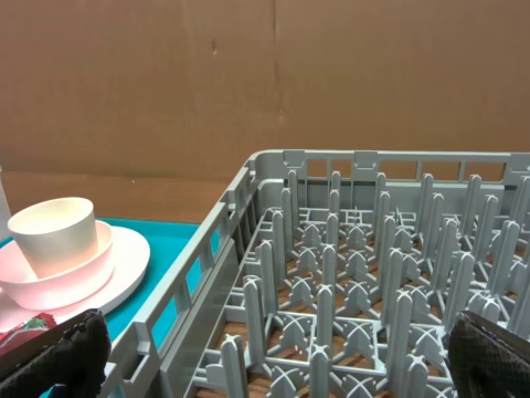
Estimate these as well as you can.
**Question:** Were the cup @ [51, 227] dragged directly away from the gripper, would it drift right or left in this view?
A. left
B. right
**Answer:** A

**Question:** If I crop the image to keep only what lies right of the gripper, will the cup @ [51, 227] still be in the crop?
A. no
B. yes
**Answer:** A

**Question:** If this photo were flipped left to right, which half would the part of the pink bowl @ [45, 293] appear in, right or left?
A. right
B. left
**Answer:** A

